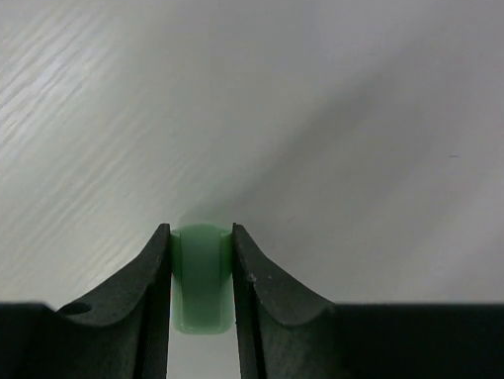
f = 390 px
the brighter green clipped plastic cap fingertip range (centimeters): 2.6
